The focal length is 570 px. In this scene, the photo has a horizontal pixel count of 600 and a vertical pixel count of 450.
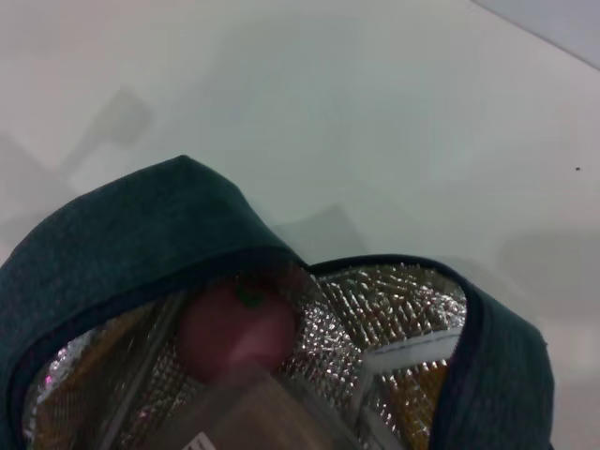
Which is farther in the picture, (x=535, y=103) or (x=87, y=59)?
(x=87, y=59)

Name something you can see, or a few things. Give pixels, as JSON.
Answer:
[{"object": "peach", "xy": [234, 323]}]

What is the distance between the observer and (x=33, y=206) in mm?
445

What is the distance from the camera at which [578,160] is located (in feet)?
1.197

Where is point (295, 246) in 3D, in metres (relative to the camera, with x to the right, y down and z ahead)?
(-0.007, 0.013, 0.386)

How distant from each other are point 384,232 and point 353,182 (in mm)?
44

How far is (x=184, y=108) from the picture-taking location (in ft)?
1.491

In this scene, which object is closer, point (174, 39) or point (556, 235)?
point (556, 235)

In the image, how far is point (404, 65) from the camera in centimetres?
42.5

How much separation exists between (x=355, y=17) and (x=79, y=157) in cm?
24.7

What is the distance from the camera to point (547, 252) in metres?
0.349

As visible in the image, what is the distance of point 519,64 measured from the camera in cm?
39.9

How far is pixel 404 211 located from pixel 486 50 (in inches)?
5.34

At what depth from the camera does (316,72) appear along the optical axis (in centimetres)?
44.1

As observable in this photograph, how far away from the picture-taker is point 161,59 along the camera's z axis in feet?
1.578

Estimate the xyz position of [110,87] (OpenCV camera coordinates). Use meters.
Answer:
(-0.165, -0.117, 0.480)

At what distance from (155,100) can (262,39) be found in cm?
10.1
